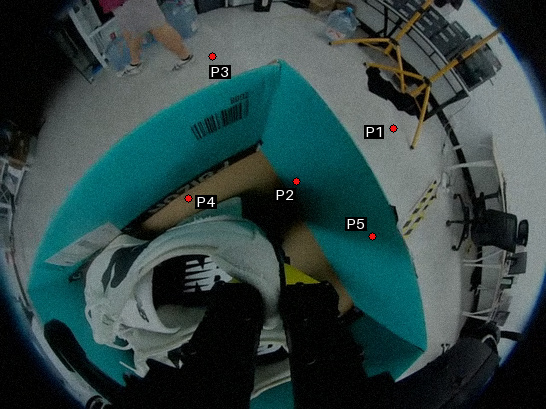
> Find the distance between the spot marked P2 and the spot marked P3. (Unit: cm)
29.4 centimetres
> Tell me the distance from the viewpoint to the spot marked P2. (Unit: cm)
17.9 centimetres
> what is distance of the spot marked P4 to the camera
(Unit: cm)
20.9 centimetres
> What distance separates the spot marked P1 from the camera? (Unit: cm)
28.3 centimetres
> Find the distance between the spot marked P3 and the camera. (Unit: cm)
24.4 centimetres
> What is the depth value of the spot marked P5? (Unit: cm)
10.8 centimetres
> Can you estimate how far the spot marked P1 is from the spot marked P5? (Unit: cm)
29.9 centimetres
